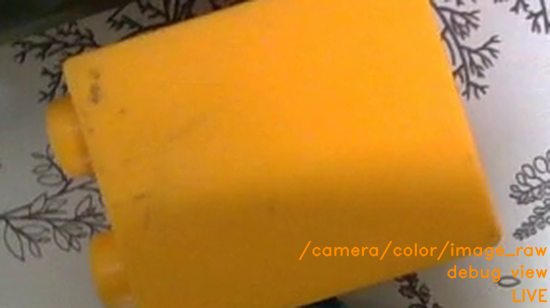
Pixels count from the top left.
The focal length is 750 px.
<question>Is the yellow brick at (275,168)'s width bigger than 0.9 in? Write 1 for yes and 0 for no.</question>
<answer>1</answer>
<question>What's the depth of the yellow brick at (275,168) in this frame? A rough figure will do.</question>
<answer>3 in</answer>
